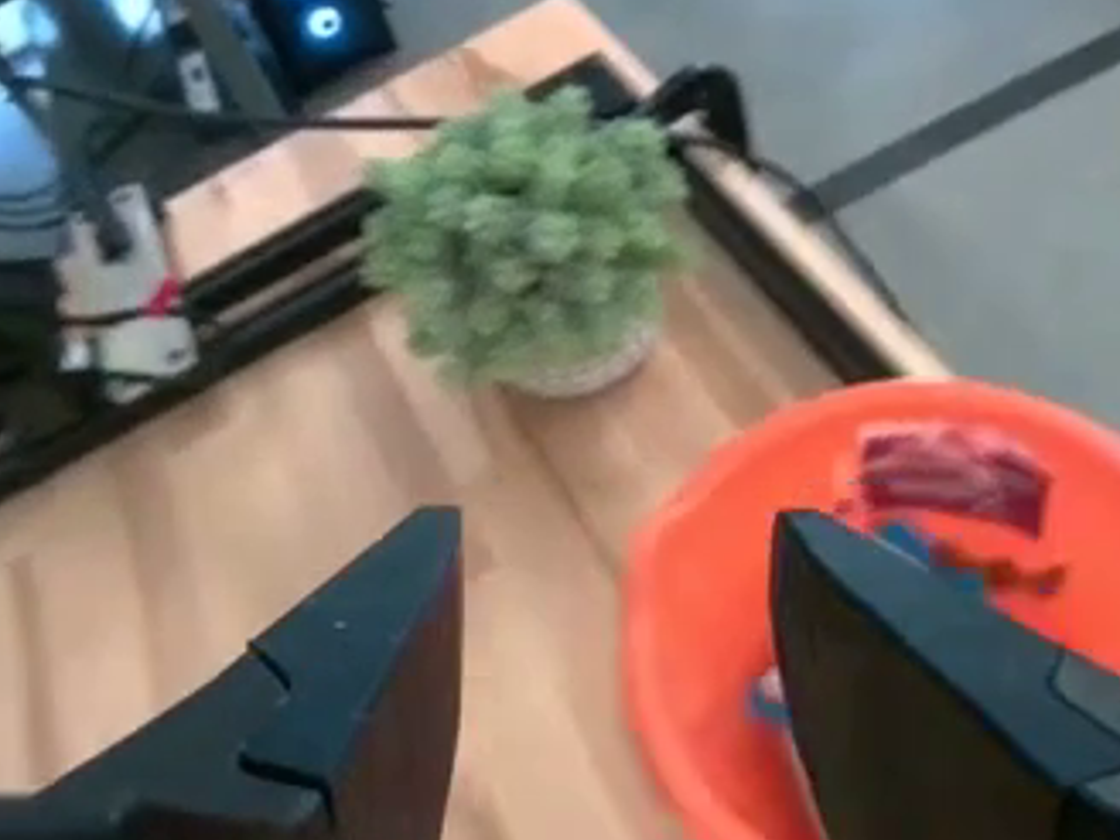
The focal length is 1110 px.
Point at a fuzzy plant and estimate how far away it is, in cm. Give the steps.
Pixel: (520, 233)
Opposite edges: (401, 301), (673, 165)
Size in the image = sqrt((673 - 401)**2 + (301 - 165)**2) = 304 px
Actual size ~ 14.1 cm
Distance = focal length * actual size / size in the image = 1110 * 14.1 / 304 = 51.5 cm
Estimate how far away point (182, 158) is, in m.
1.941
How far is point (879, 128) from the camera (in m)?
1.827
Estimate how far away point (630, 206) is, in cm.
48.4
